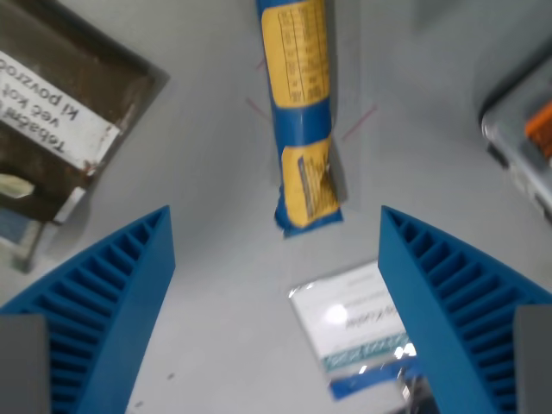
Q: Nearer to camera: the point at [366, 194], or the point at [291, 21]?
A: The point at [291, 21].
Q: How far does the camera sit from the point at [104, 150] in inches?
A: 12.4 inches.
Q: Estimate the distance from the camera to the point at [143, 103]. Use inches.
A: 12.0 inches.
Q: Guess how far the point at [188, 281] is from the lens. Use inches.
A: 13.9 inches.
Q: How far away from the viewer does the point at [184, 216] sit in inches?
A: 13.2 inches.
